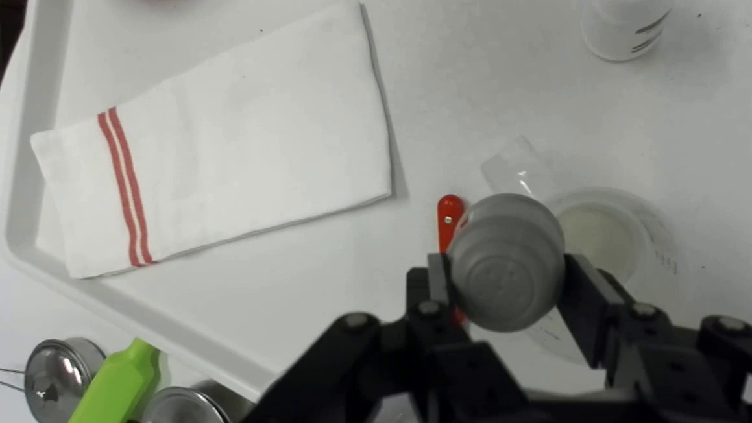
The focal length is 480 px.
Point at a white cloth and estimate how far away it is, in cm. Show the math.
Location: (243, 151)
Opposite edges: (194, 68), (240, 234)
Apparent size = √((240 − 194)² + (234 − 68)²) = 172 px
Physical size ≈ 14.1 cm
Depth = focal length × physical size ÷ apparent size = 480 × 14.1 ÷ 172 = 39.3 cm
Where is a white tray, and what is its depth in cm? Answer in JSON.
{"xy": [688, 127], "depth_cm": 27.5}
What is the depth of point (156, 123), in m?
0.406
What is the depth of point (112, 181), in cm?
42.7
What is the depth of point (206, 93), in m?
0.385
